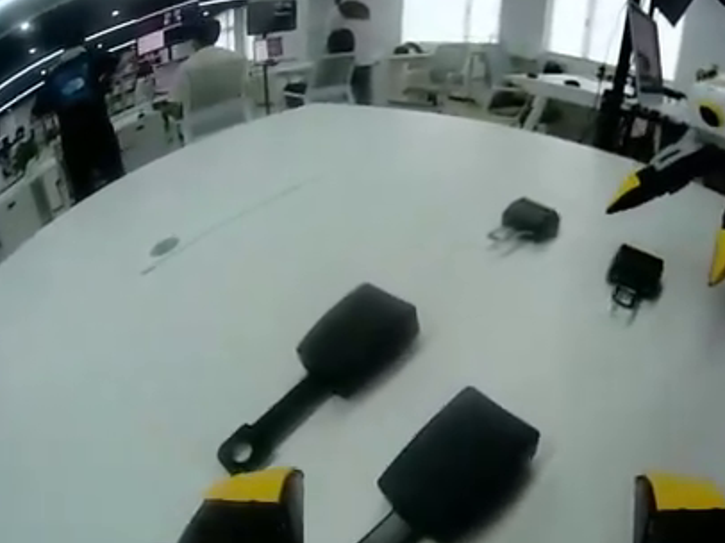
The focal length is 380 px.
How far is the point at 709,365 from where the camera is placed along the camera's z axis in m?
0.191

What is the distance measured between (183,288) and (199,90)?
2223 mm

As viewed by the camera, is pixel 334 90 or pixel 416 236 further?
pixel 334 90

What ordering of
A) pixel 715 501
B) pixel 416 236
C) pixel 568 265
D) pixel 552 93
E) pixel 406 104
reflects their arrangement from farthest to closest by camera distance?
1. pixel 406 104
2. pixel 552 93
3. pixel 416 236
4. pixel 568 265
5. pixel 715 501

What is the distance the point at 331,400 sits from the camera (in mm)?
232

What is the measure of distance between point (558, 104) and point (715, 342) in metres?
2.198

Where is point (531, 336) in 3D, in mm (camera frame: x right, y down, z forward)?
(122, 48, 252)

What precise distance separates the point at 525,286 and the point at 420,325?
10.1 centimetres

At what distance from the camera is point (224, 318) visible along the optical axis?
314 mm

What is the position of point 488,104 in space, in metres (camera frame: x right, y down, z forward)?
(0.823, -1.198, 2.372)

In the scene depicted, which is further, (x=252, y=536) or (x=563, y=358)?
(x=563, y=358)

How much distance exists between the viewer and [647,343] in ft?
0.735

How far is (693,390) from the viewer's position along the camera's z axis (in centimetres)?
17.9

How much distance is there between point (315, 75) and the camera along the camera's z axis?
2.624 m

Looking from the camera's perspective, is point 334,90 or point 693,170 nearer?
point 693,170

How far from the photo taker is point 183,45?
2.653 m

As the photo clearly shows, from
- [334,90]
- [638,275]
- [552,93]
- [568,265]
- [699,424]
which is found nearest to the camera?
[699,424]

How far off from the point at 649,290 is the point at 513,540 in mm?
245

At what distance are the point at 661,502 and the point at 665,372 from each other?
0.195 metres

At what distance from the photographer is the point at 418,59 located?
373.8 cm

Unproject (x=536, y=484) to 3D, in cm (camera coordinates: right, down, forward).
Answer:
(8.7, 11.5, 16.2)

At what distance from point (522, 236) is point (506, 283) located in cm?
8.1

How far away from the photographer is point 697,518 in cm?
4.9
